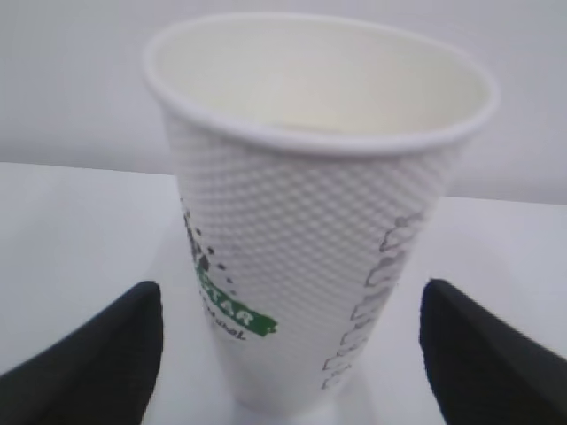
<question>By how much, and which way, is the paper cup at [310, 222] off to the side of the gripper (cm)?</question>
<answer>right by 0.3</answer>
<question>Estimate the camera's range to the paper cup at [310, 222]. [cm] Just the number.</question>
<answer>8.4</answer>
